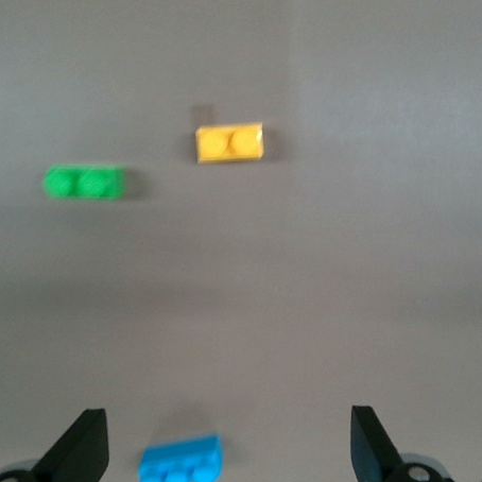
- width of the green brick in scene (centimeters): 3.3
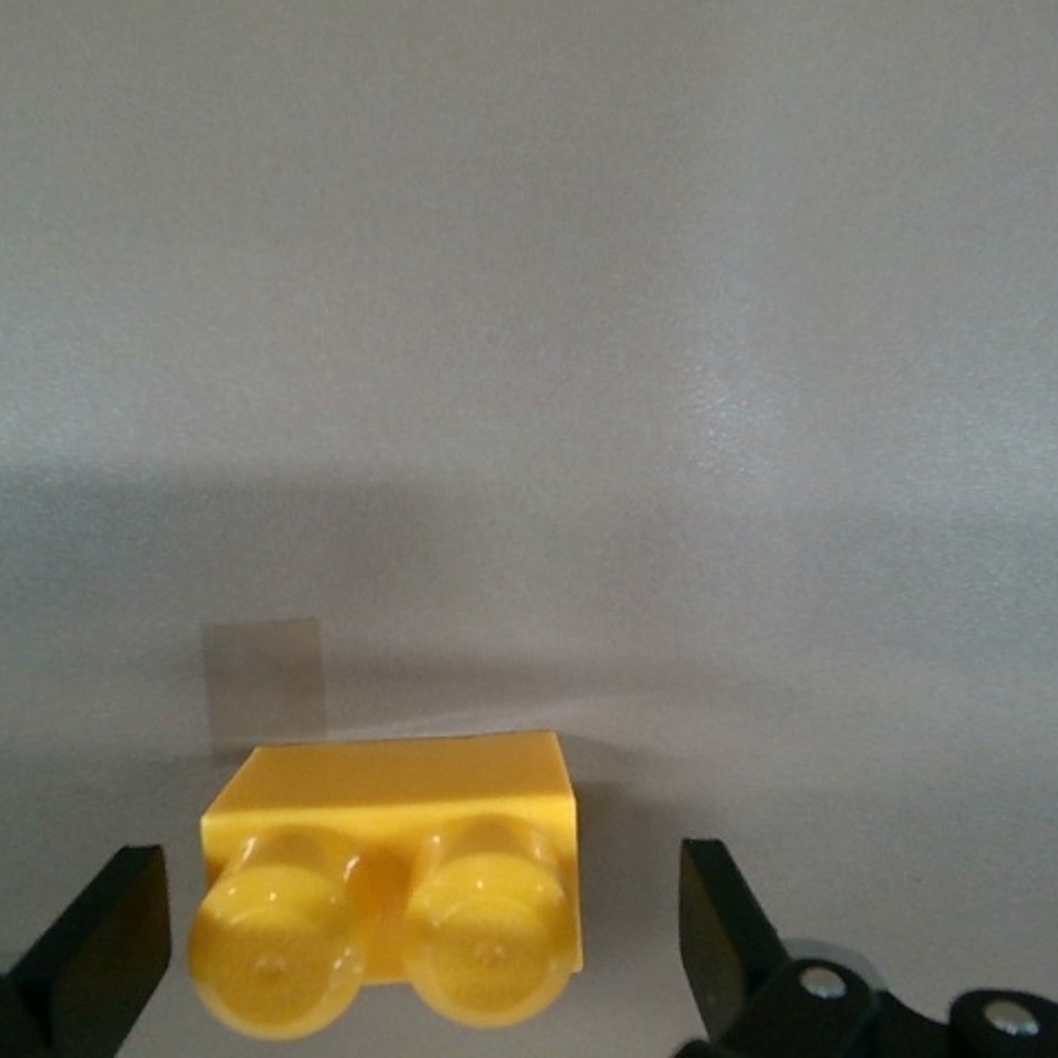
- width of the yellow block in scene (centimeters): 5.8
